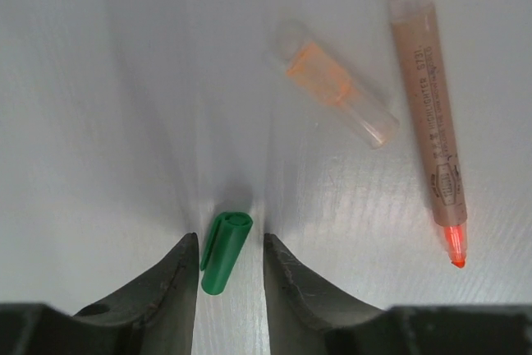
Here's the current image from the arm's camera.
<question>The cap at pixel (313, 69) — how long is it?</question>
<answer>5.3 centimeters.</answer>
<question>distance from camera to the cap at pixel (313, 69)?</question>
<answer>11.1 centimeters.</answer>
